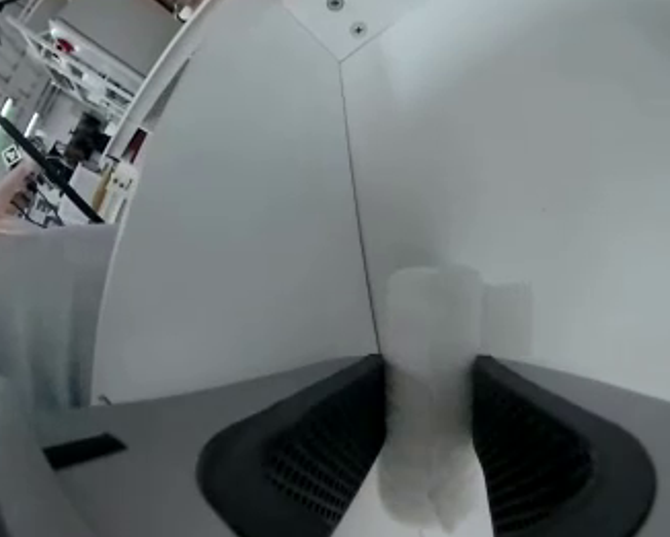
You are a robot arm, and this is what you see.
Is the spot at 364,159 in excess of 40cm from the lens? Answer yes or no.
No
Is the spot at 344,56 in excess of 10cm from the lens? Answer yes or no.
Yes
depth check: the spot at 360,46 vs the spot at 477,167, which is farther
The spot at 360,46
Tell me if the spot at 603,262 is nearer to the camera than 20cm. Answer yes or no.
Yes
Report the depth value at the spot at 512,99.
12.9cm
